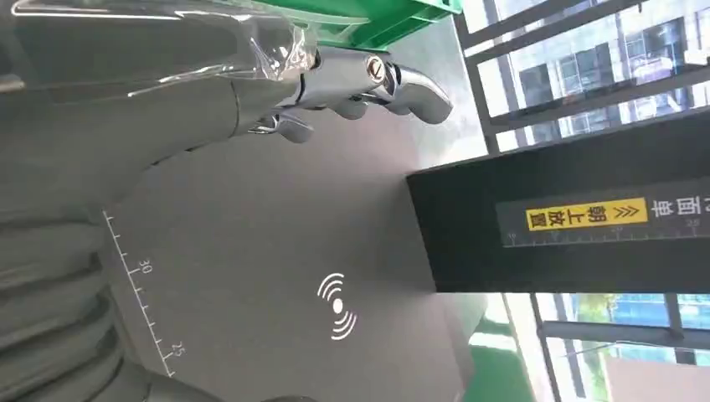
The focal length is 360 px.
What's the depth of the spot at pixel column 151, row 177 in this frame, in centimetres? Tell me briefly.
About 19.5 cm.
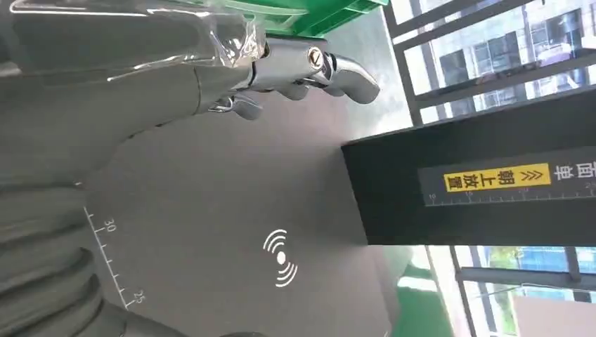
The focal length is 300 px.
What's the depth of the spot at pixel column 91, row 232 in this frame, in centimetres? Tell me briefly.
About 16.9 cm.
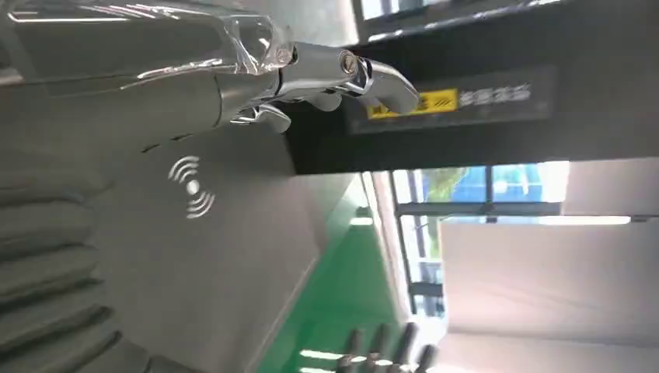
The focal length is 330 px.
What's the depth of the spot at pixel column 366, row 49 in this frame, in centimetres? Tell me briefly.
About 35.1 cm.
